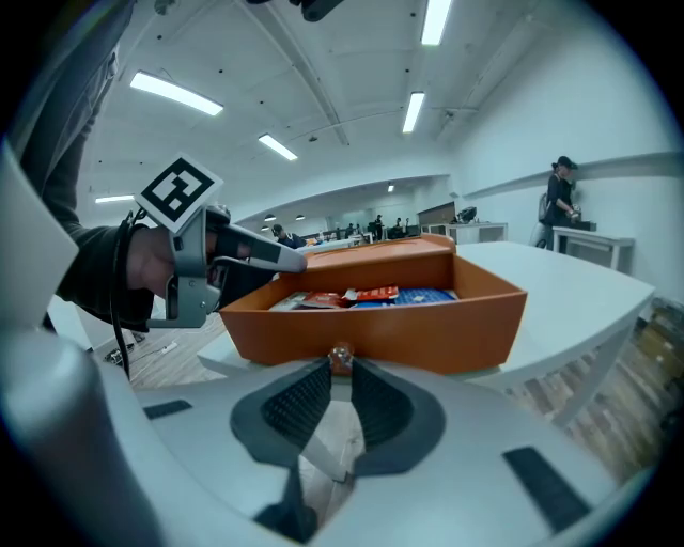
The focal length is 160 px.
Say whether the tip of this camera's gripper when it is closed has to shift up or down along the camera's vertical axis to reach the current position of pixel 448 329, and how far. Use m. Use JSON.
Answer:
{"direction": "up", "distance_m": 0.022}

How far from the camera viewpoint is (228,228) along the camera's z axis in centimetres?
12.5

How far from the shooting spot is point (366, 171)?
3.857 meters

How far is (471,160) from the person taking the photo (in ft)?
8.258

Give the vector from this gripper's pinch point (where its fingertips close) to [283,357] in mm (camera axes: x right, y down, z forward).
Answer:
(-39, 8, 6)

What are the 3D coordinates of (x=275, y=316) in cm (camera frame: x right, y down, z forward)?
(-4.7, 2.7, 10.5)

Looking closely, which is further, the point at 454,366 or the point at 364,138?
the point at 364,138

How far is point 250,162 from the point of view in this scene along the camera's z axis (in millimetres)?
3747

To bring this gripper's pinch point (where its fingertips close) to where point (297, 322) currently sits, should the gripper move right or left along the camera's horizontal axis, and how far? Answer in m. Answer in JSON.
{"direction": "left", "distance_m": 0.024}

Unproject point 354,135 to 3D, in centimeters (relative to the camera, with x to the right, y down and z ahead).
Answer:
(25.4, -359.3, 328.1)

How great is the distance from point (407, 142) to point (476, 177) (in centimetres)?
200.6

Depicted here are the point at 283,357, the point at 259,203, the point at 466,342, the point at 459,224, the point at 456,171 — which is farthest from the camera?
the point at 259,203

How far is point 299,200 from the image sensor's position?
4.511 m

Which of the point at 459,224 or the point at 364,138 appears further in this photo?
the point at 364,138

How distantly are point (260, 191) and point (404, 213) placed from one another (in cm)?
497.1

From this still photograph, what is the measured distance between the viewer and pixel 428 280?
21.8 centimetres

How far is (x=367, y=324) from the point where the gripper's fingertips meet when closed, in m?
0.035

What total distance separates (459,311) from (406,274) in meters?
0.144

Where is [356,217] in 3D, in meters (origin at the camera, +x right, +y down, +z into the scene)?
(0.456, -2.251, 5.789)

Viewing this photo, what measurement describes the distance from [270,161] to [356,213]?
334.5cm

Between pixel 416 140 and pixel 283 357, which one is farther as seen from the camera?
pixel 416 140

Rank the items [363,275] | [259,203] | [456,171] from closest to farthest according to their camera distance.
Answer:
[363,275] < [456,171] < [259,203]

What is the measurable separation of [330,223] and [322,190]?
5.842ft

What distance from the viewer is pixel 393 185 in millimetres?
5186

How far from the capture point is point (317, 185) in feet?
13.757

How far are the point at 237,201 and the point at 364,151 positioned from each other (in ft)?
14.223

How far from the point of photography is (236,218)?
15.862ft
